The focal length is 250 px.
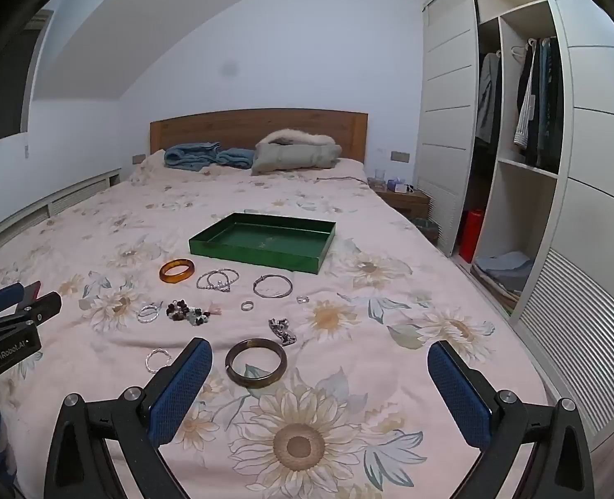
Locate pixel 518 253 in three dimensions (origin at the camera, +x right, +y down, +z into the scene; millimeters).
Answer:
(1353, -2, 1224)

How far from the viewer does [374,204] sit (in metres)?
1.019

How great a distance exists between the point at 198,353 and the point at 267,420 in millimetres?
186

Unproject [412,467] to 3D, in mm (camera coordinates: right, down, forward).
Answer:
(96, 202, 157)

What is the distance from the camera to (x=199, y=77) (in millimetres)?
1662

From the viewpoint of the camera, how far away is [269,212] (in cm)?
82.3

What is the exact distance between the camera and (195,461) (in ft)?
0.525

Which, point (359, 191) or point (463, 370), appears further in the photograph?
point (359, 191)

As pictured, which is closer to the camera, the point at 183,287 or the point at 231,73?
the point at 183,287

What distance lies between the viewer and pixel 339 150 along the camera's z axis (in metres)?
1.572

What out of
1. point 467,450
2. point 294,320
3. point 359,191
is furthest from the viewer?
point 359,191

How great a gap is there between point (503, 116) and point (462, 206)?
2.101 ft

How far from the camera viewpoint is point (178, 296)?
395 millimetres

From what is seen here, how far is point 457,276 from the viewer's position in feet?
1.604

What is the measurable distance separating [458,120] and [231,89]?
171.8 cm

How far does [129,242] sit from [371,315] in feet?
2.119

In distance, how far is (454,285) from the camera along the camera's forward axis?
1.466 feet

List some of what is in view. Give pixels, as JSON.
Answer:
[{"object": "amber bangle", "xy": [176, 270]}, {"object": "open wardrobe", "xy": [520, 149]}, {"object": "dark bangle", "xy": [256, 362]}, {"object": "dark bead bracelet", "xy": [188, 310]}, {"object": "thin silver bangle", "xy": [273, 286]}, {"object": "silver chain", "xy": [283, 331]}]
